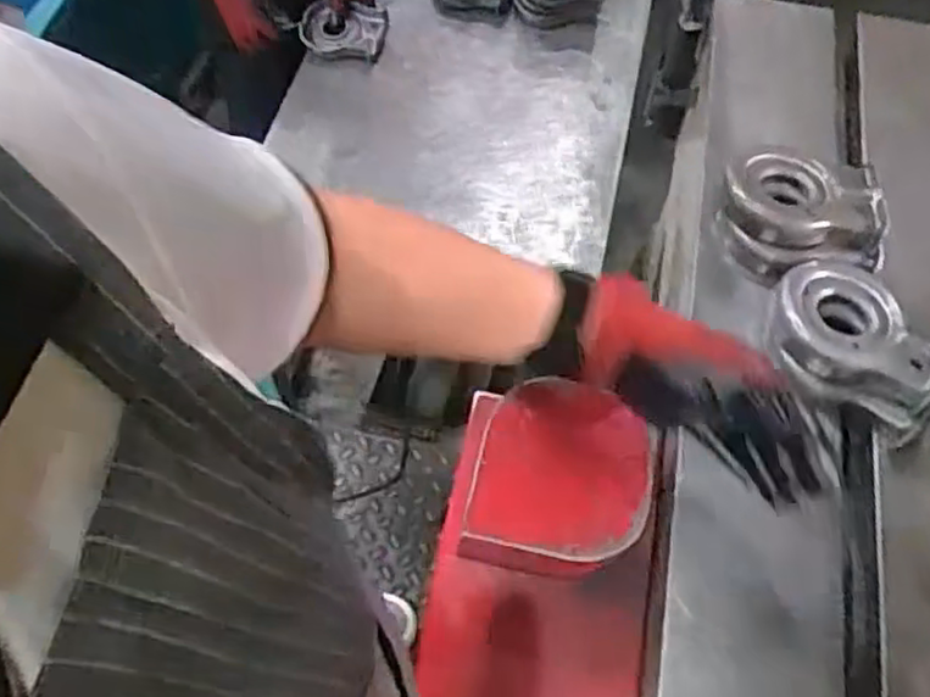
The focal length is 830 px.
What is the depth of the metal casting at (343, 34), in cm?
127.2
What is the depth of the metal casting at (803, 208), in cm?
69.0
